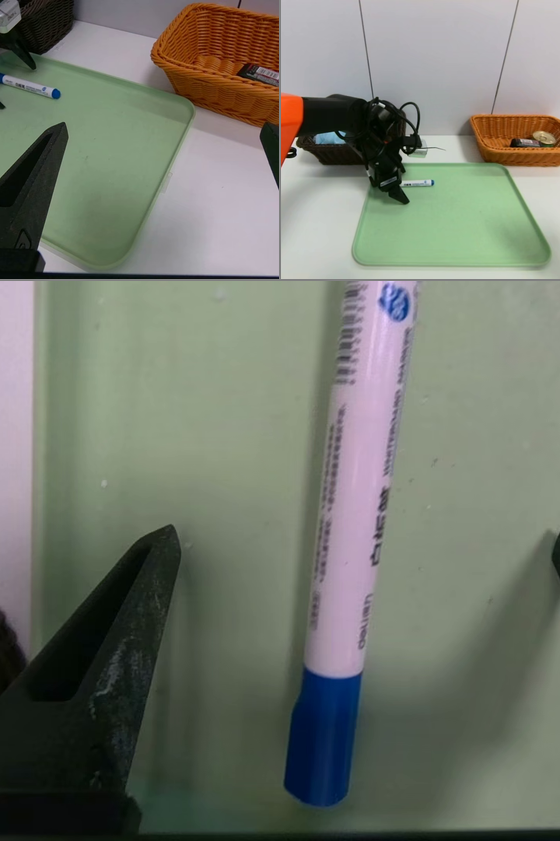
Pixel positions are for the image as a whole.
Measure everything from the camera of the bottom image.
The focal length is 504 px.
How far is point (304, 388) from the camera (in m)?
0.12
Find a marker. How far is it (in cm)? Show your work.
Location: (355, 514)
Opposite edges: (317, 537), (381, 545)
Size in the image = sqrt((381 - 317)^2 + (545 - 537)^2) = 64 px
True size ≈ 1.5 cm
Distance from the camera = focal length * true size / size in the image = 504 * 1.5 / 64 = 11.8 cm
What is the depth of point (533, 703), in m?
0.14
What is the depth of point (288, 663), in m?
0.14
